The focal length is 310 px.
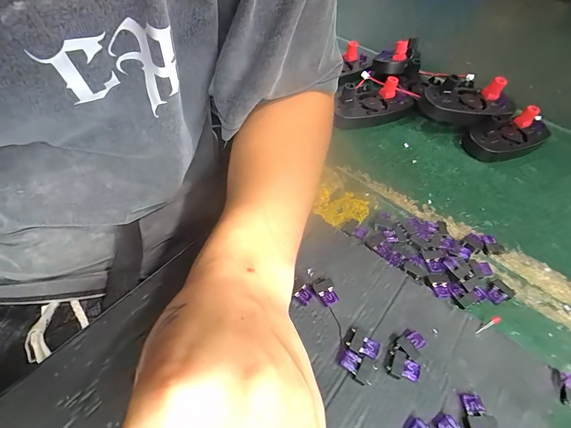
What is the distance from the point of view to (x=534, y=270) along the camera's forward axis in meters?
0.266

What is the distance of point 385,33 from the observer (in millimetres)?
1076

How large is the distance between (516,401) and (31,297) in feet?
1.275

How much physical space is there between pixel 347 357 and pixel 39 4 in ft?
0.825

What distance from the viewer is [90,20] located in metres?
0.157

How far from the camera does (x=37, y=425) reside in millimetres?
174

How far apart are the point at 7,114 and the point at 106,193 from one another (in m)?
0.101

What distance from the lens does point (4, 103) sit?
17.9 cm

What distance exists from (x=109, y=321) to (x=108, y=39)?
17.2 cm

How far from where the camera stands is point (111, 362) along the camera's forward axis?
19.6cm

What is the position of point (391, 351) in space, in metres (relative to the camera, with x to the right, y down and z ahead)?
(0.071, 0.092, 0.210)

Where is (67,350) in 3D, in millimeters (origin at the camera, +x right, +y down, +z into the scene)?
(-137, 86, 197)

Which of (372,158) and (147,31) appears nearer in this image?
(147,31)

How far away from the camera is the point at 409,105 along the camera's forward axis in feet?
1.301

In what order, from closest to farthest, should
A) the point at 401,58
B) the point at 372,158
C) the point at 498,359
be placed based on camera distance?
the point at 498,359 < the point at 372,158 < the point at 401,58

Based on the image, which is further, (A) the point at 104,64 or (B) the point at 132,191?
(B) the point at 132,191

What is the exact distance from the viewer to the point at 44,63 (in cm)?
16.3

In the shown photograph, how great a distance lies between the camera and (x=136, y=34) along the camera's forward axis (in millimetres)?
172

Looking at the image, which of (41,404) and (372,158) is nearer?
(41,404)

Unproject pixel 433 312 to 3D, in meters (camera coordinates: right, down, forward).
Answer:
(0.110, 0.073, 0.233)

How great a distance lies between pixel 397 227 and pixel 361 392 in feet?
0.454

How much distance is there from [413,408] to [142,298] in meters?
0.192

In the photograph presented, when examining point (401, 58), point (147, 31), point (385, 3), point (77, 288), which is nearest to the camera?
point (147, 31)
